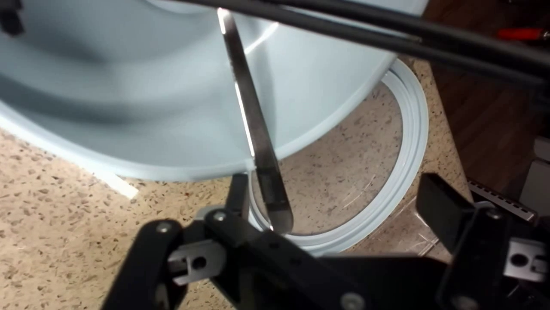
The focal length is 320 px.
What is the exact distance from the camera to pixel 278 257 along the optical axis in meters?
0.09

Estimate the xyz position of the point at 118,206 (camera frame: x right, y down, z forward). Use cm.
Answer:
(-10.4, 3.3, 20.6)

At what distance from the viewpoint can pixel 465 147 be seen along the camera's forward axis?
1.84 metres

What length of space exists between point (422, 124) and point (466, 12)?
1462 millimetres

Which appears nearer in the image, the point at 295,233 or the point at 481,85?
the point at 295,233

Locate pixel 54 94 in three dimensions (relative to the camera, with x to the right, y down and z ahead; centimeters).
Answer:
(-9.0, -2.5, 12.8)

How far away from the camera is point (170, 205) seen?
22.2 centimetres

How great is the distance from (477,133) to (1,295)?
212.2cm

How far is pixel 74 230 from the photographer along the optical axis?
0.20 meters

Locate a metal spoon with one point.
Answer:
[252, 103]

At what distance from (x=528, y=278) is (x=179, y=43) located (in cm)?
19.2

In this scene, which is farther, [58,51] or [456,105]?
[456,105]

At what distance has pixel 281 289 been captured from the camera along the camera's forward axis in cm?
8.1

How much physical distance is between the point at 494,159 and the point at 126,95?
94.13 inches

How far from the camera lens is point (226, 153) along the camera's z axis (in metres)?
0.15

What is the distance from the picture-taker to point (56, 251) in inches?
7.90

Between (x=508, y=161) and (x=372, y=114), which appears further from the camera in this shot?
(x=508, y=161)

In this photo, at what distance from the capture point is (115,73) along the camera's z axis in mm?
157
